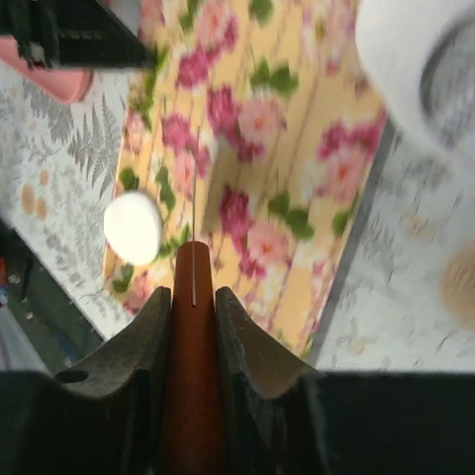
Align with the pink tray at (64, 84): left or right?
[1] right
[2] left
2

How far forward along the gripper's axis does the pink tray sit relative to the gripper's fingertips?
[1] 0.34 m
[2] 0.21 m
1

